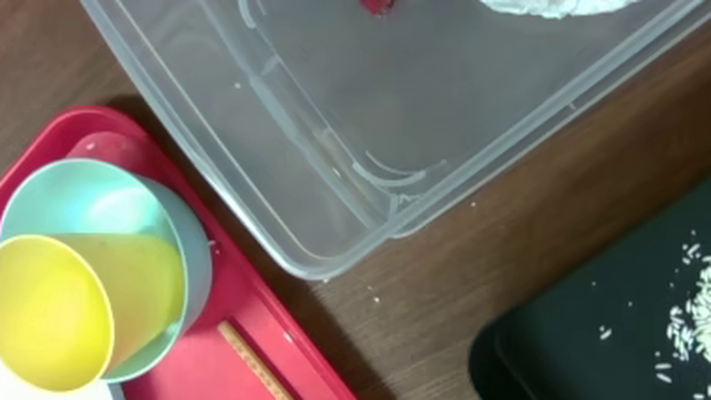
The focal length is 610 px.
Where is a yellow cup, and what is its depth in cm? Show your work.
Position in the image: (81, 292)
Endpoints: (80, 236), (83, 384)
Size in pixels = √((83 − 80)² + (384 − 236)²) = 148 px
Physical size ≈ 7.0 cm
Distance from the camera = focal length × physical size / size in pixels = 610 × 7.0 / 148 = 28.9 cm
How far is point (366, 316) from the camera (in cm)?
33.8
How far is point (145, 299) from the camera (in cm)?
29.0
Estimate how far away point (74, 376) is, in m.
0.287
